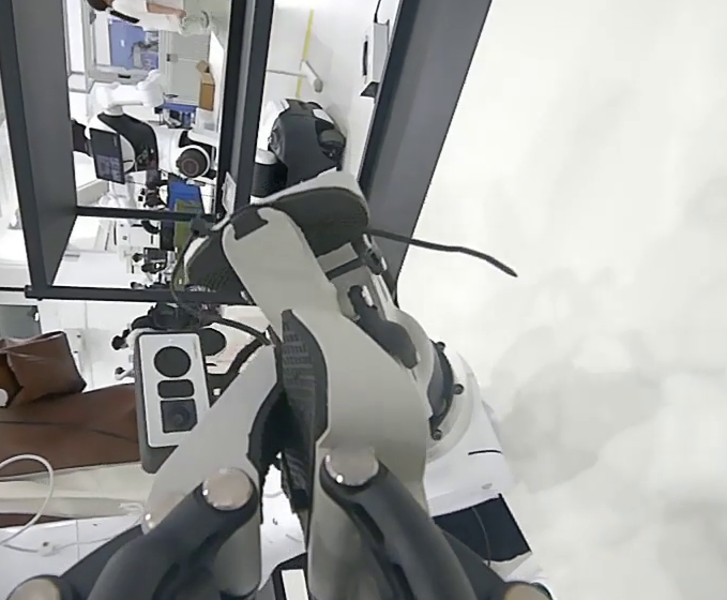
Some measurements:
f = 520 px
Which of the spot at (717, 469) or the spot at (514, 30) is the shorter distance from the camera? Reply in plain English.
In this photo, of the spot at (717, 469) and the spot at (514, 30), the one closer to the camera is the spot at (717, 469).
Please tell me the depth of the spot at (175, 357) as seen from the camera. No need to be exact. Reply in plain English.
The camera sees the spot at (175, 357) at a depth of 241 millimeters.
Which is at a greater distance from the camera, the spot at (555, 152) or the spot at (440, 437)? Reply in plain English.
Of the spot at (555, 152) and the spot at (440, 437), the camera is farther from the spot at (555, 152).
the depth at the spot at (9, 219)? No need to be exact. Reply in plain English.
The depth at the spot at (9, 219) is 4218 millimeters.
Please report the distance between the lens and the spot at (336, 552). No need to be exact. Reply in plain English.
From the viewpoint of this photo, the spot at (336, 552) is 85 millimeters away.
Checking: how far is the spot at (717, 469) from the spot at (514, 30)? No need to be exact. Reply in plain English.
The estimated distance from the spot at (514, 30) to the spot at (717, 469) is 316 millimeters.
